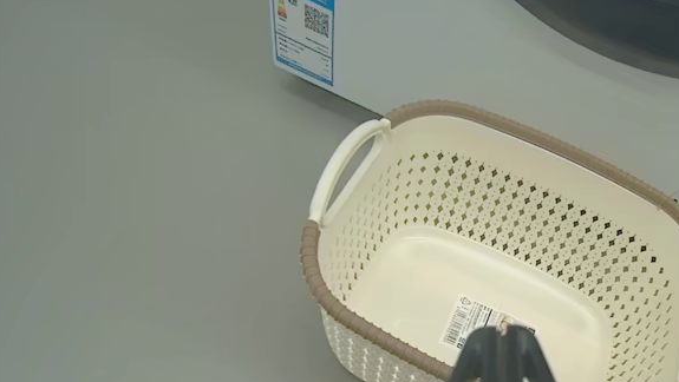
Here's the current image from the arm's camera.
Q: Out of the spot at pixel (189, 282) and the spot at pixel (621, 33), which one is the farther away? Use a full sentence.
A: Checking the spot at pixel (189, 282) against the spot at pixel (621, 33), the farther from the camera turns out to be the spot at pixel (189, 282).
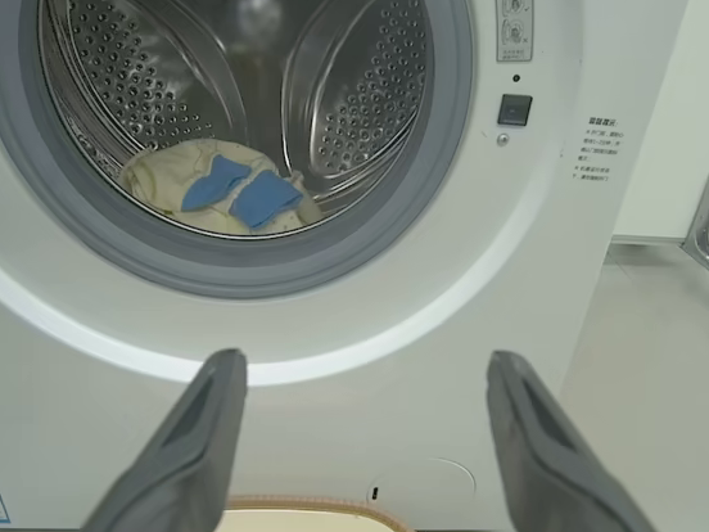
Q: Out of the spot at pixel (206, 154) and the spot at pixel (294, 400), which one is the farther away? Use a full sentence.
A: Checking the spot at pixel (206, 154) against the spot at pixel (294, 400), the farther from the camera turns out to be the spot at pixel (206, 154).
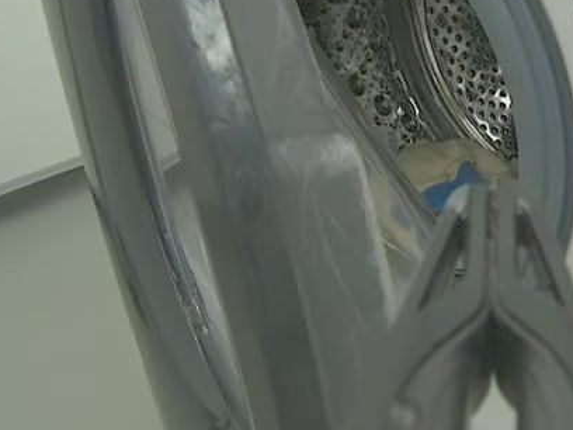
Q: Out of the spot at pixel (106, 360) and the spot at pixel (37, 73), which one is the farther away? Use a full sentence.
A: Checking the spot at pixel (106, 360) against the spot at pixel (37, 73), the farther from the camera turns out to be the spot at pixel (37, 73).
